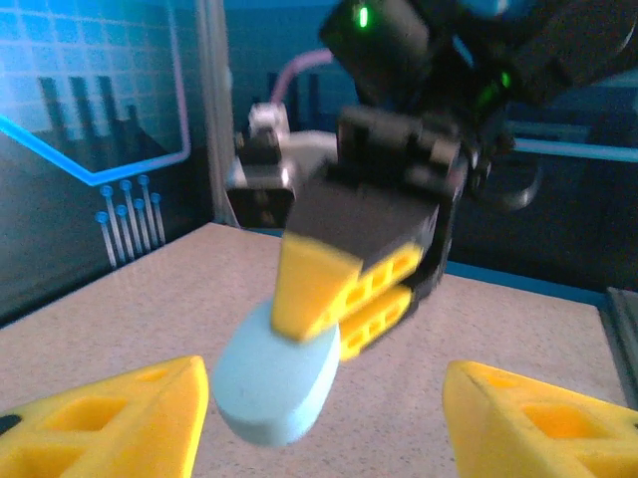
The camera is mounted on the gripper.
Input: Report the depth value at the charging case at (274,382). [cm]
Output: Looks like 12.8 cm.
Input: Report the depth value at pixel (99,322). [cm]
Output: Looks like 50.9 cm.
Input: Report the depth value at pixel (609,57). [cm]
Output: Looks like 18.2 cm.
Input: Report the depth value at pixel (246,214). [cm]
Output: Looks like 23.5 cm.
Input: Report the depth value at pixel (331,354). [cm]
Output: Looks like 13.9 cm.
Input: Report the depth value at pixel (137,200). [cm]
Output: Looks like 67.5 cm.
